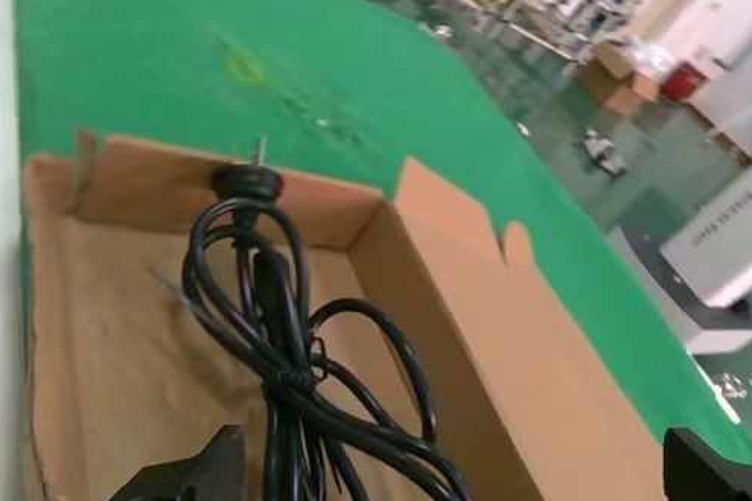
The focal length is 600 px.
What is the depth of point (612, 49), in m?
5.281
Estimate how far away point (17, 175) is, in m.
0.310
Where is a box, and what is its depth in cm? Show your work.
Pixel: (614, 79)
Edges: (593, 59), (641, 104)
Size in the image = √((641 - 593)² + (104 - 59)²) = 66 px
Real size ≈ 58.7 cm
Distance from the camera = focal length × real size / size in the image = 600 × 58.7 / 66 = 533.6 cm
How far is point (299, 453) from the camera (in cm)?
24.5
